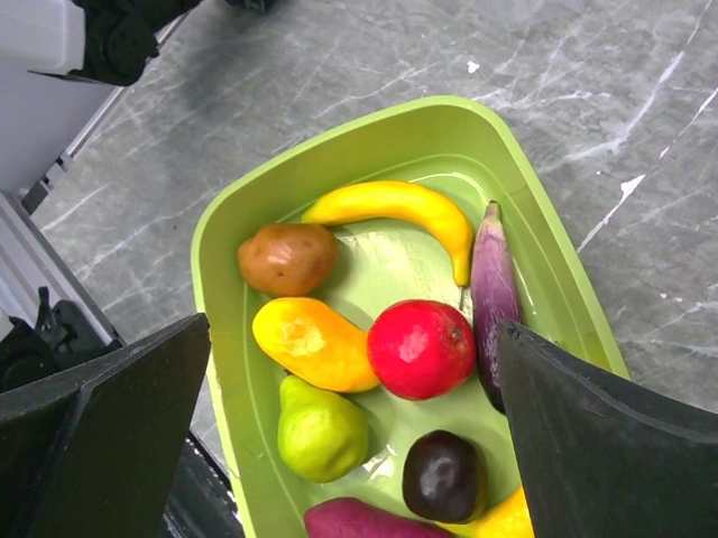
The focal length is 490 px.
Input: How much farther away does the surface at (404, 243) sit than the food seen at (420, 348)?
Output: 3.7 in
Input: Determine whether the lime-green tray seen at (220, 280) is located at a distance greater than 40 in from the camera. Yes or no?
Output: no
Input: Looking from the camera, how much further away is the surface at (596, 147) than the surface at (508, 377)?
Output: 10.7 in
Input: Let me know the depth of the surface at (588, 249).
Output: 15.4 in
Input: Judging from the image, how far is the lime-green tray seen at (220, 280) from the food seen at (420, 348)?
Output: 7.4 in
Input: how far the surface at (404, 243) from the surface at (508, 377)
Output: 12.1 in
